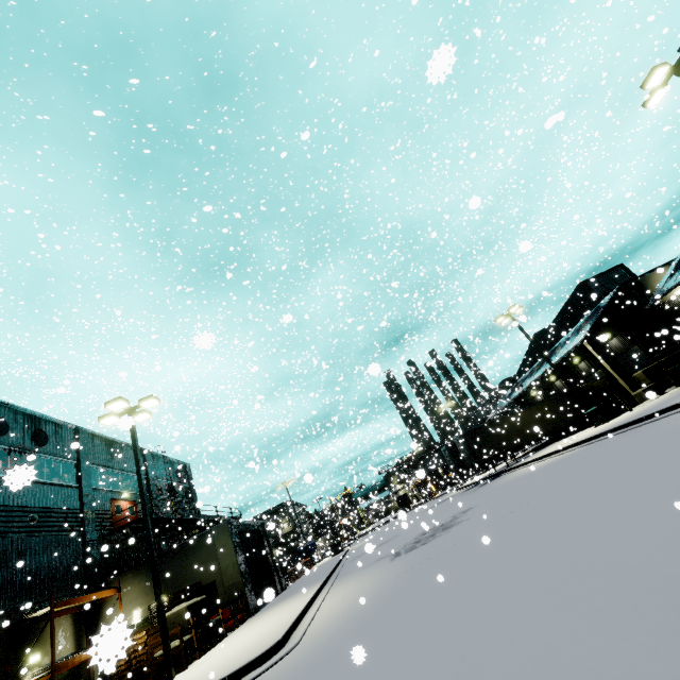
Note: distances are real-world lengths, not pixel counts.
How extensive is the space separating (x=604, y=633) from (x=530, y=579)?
2114mm

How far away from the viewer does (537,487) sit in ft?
41.6

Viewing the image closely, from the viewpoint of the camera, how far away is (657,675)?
221 cm

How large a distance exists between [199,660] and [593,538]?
1393 cm

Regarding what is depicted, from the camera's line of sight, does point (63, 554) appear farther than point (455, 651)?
Yes

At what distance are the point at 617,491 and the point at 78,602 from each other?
2185cm

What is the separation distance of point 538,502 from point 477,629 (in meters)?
7.13

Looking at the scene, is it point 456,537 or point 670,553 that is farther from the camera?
point 456,537

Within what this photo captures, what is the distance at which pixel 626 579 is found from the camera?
3.48 meters

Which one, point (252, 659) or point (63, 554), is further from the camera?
point (63, 554)

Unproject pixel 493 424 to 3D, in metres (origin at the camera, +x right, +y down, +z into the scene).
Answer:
(13.99, 7.70, 30.98)

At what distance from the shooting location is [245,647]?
31.2 feet

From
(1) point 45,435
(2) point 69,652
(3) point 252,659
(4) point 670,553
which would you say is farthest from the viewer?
(1) point 45,435

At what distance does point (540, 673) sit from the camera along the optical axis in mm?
2771

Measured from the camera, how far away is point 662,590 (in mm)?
3018

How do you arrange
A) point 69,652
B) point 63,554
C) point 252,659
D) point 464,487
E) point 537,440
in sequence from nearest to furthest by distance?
point 252,659, point 69,652, point 63,554, point 537,440, point 464,487

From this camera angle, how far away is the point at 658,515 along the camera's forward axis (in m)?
4.59

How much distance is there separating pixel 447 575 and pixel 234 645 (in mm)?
8541

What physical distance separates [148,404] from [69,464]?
1190cm

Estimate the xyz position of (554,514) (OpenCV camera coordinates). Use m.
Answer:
(4.72, 3.85, 7.49)

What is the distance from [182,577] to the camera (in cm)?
1900

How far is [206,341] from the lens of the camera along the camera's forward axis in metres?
2.23

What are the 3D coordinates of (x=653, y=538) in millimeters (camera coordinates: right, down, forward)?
(3726, 2352, 4035)
